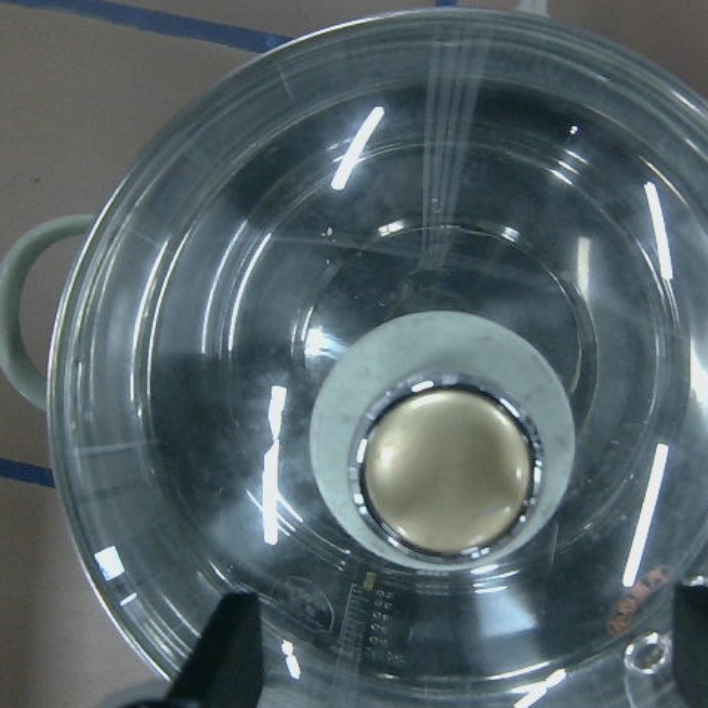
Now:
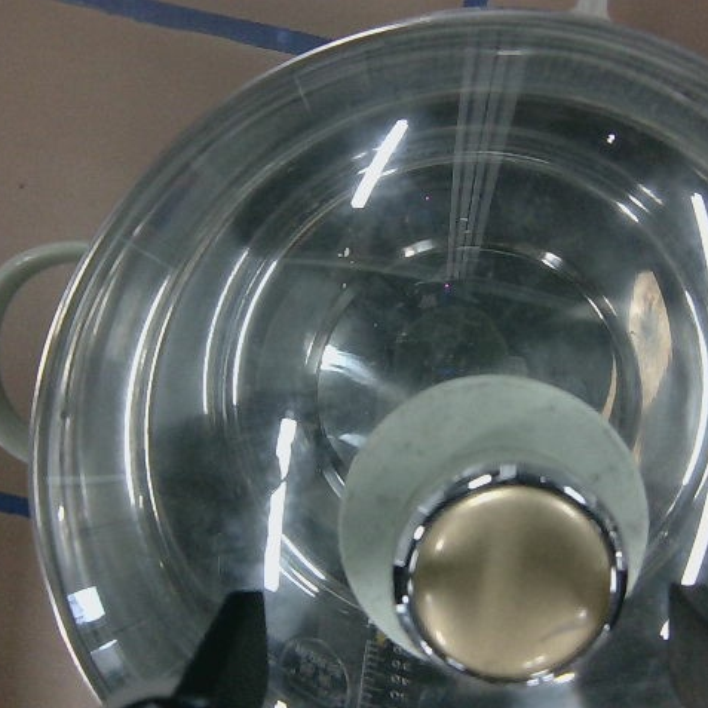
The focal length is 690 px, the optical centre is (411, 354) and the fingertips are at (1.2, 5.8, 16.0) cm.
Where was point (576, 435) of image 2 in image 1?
[509, 360]
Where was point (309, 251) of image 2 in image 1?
[295, 230]
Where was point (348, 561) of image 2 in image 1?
[319, 473]
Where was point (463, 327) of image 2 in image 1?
[437, 297]
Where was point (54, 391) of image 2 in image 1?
[67, 341]
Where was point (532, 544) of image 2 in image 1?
[465, 438]
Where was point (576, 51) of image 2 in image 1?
[525, 44]
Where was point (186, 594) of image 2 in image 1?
[197, 548]
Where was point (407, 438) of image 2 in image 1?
[366, 365]
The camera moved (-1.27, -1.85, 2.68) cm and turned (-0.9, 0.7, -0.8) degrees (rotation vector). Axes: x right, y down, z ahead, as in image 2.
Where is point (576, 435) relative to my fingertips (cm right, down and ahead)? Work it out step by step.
In image 1: (509, 360)
Lens distortion: small
With the camera's turn undone = (509, 360) rotated by (0.9, -0.7, 0.8) degrees = (500, 350)
Disparity in y = 350 − 435 = -85 px
Pixels from centre = 350 − 354 = -4 px
Depth = (focal length × move down − pixels from centre × move ahead) / disparity = (690 × (-1.85) − (-4) × 2.68) / (-85) = (-1276.5 − (-10.72)) / (-85) = -1265.78 / (-85) = 14.9 cm
Right of the camera = (x − centre x) × depth / focal length = (576 − 411) × 14.9 / 690 = 3.6 cm
Down from the camera = (y − centre y) × depth / focal length = (435 − 354) × 14.9 / 690 = 1.7 cm
From the fingertips = (right, down, depth) − fingertips = (3.6, 1.7, 14.9) − (1.2, 5.8, 16.0) = (2.4, -4.1, -1.1) cm
Between the fingers? no
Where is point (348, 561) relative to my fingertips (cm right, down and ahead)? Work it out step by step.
In image 1: (319, 473)
Lens distortion: small
With the camera's turn undone = (319, 473) rotated by (0.9, -0.7, 0.8) degrees = (309, 461)
Disparity in y = 461 − 561 = -100 px
Pixels from centre = 461 − 354 = 107 px
Depth = (focal length × move down − pixels from centre × move ahead) / disparity = (690 × (-1.85) − 107 × 2.68) / (-100) = (-1276.5 − 286.76) / (-100) = -1563.26 / (-100) = 15.6 cm
Right of the camera = (x − centre x) × depth / focal length = (348 − 411) × 15.6 / 690 = -1.4 cm
Down from the camera = (y − centre y) × depth / focal length = (561 − 354) × 15.6 / 690 = 4.7 cm
From the fingertips = (right, down, depth) − fingertips = (-1.4, 4.7, 15.6) − (1.2, 5.8, 16.0) = (-2.6, -1.1, -0.4) cm
Between the fingers? maybe
